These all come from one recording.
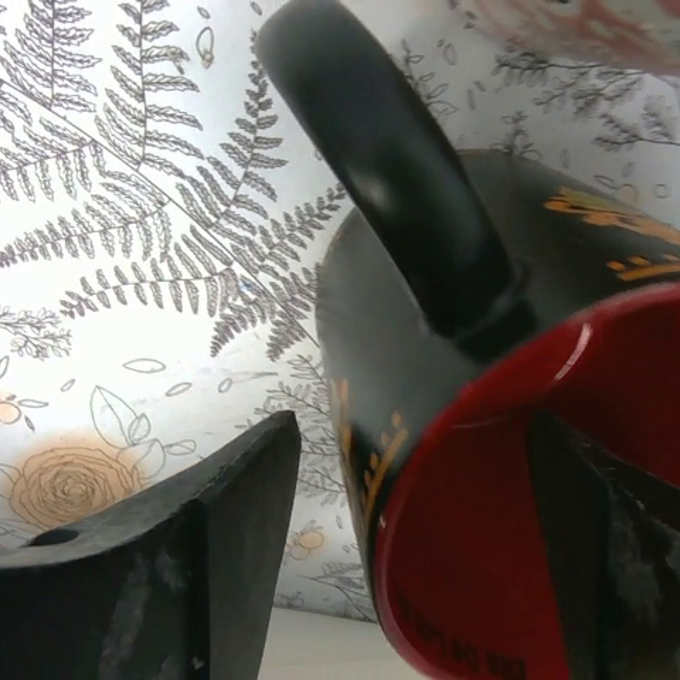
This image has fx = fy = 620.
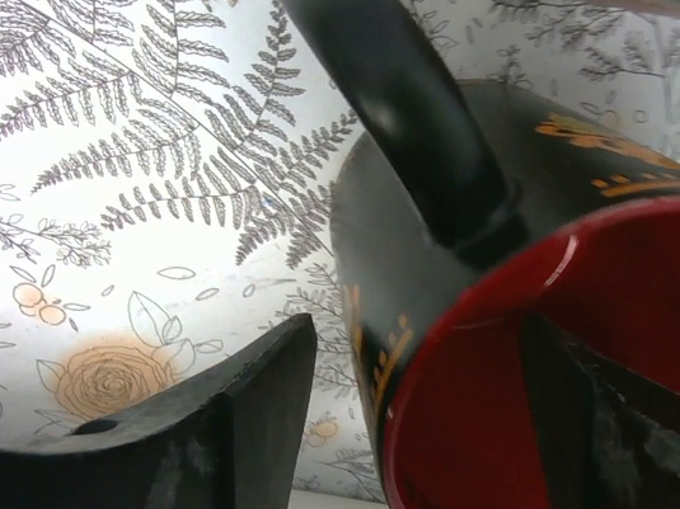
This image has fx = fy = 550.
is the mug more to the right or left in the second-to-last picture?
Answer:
right
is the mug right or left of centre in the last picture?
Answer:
right
